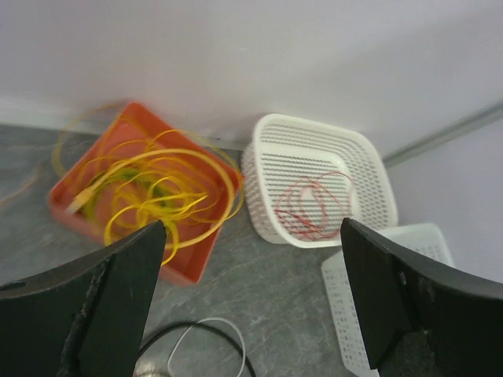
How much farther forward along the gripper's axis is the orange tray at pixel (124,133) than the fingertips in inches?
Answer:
10.8
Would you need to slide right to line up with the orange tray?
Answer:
no
